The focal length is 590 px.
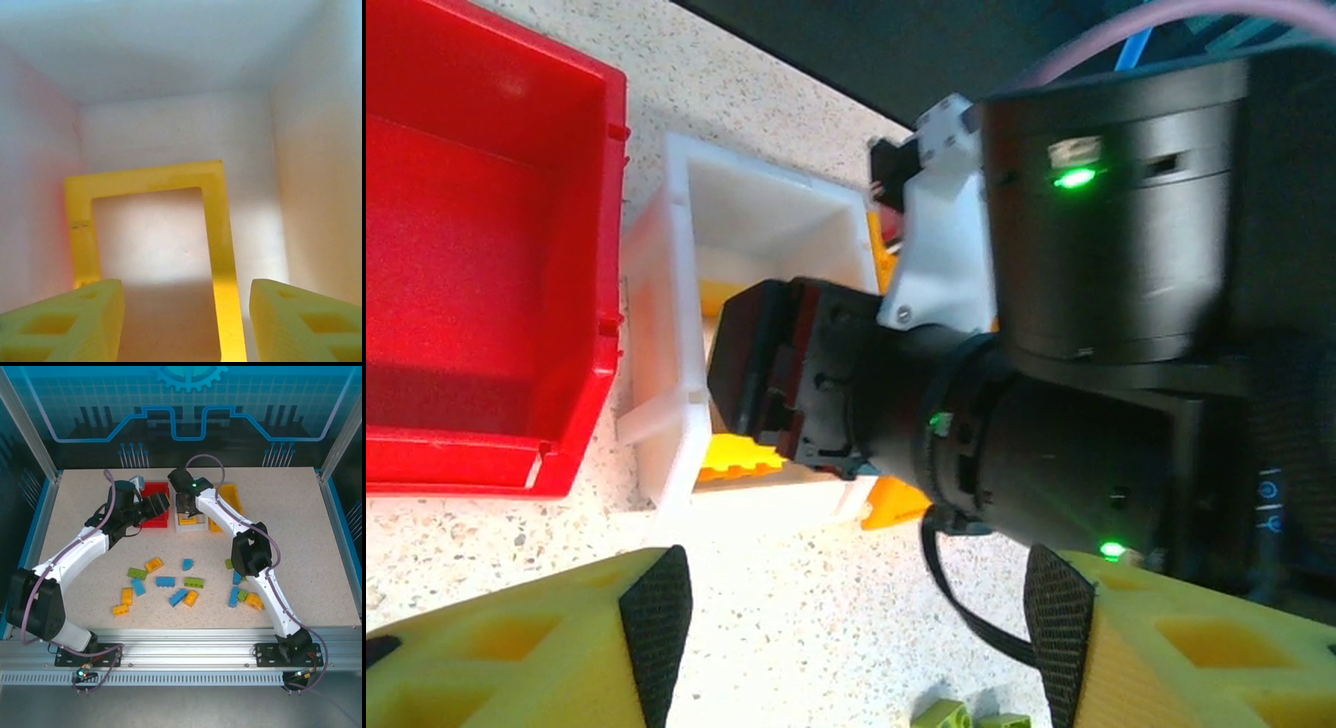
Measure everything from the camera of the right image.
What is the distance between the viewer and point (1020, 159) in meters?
0.113

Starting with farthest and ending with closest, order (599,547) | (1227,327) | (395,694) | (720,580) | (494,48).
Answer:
(720,580), (599,547), (494,48), (1227,327), (395,694)

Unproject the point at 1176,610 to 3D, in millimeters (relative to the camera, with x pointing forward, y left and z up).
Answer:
(68, -38, -29)

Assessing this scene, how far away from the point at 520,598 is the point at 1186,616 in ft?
0.260

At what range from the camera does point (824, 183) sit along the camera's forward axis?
12.68 inches

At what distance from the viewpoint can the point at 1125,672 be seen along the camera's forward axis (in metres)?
0.061

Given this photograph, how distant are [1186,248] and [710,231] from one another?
0.275 m

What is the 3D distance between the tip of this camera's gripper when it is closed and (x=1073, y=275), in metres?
0.070

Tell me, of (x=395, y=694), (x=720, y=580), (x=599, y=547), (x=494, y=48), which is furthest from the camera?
(x=720, y=580)

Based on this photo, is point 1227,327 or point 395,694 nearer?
point 395,694

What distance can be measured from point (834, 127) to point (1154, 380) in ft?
1.352

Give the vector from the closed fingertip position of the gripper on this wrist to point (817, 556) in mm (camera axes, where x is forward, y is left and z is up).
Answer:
(251, 20, -78)

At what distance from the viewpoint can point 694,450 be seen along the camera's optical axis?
0.234 meters

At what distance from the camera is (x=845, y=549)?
1.178ft

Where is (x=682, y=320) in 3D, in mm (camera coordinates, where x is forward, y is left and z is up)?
(243, 69, 17)

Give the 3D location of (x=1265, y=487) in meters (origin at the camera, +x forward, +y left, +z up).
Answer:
(0.108, -0.076, -0.023)

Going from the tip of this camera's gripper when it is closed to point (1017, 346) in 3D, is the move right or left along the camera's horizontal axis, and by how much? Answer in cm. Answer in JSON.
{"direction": "right", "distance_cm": 3.6}

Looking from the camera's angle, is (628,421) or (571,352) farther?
(628,421)

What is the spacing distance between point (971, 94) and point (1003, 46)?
1.99 inches

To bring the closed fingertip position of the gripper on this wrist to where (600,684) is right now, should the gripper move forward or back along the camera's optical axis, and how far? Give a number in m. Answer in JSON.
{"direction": "back", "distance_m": 0.029}

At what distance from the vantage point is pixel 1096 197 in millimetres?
107

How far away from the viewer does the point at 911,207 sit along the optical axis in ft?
0.651

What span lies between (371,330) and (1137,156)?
0.277 m

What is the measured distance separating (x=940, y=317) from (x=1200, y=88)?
0.378 ft

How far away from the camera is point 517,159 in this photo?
0.944 feet

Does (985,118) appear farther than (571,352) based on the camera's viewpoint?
No

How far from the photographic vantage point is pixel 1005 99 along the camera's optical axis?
11.1 centimetres
